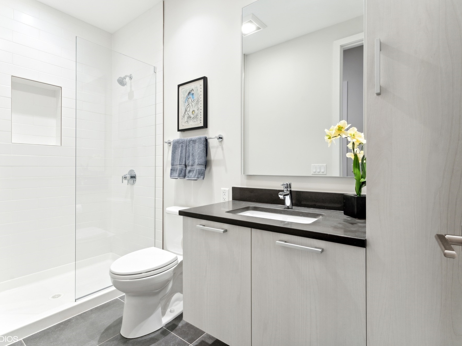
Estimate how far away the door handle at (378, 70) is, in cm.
71.1
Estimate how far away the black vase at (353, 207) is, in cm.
114.5
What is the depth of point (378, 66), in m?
0.706
